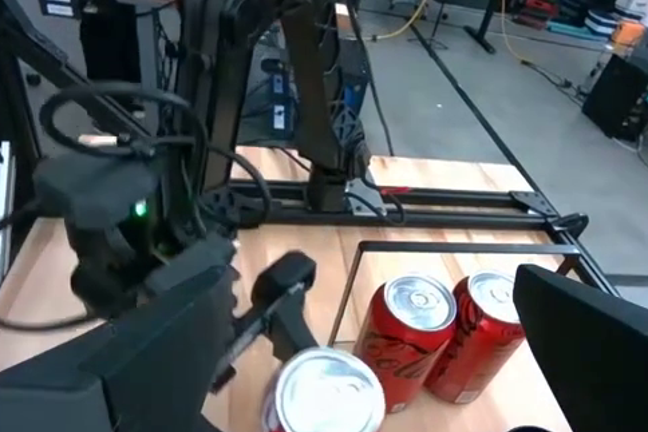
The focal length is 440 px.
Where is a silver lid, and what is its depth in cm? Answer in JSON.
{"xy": [331, 401], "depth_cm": 21.9}
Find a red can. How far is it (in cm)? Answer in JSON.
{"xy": [407, 325], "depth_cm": 29.7}
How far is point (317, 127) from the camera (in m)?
0.492
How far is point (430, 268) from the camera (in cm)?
58.2
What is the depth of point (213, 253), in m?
0.259
